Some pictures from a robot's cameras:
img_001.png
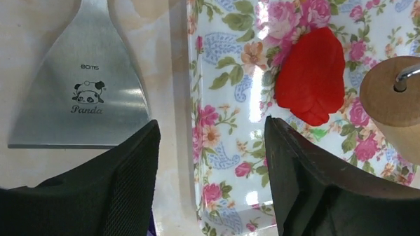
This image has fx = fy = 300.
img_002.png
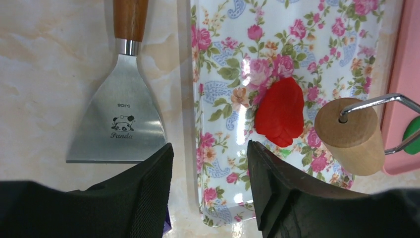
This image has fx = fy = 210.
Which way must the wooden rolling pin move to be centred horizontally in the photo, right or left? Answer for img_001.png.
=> Left
